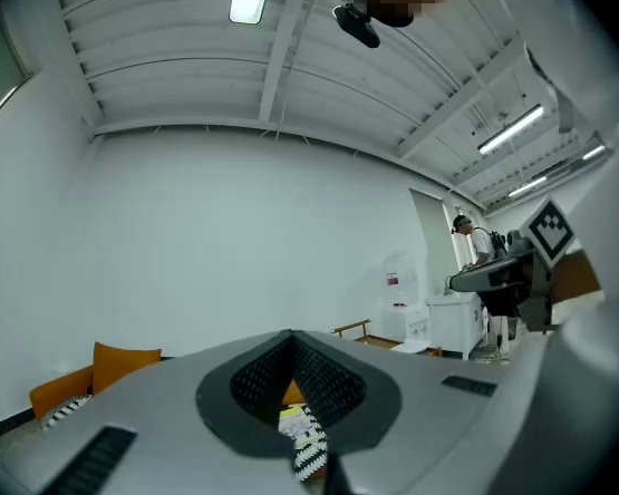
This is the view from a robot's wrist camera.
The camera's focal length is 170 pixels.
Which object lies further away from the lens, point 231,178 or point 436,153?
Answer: Point 436,153.
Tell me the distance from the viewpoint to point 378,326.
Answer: 156 centimeters.
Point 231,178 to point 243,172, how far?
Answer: 15 centimeters.
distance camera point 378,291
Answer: 169 centimeters.
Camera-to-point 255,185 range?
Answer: 150 centimeters.
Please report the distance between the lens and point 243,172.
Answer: 149 centimeters.
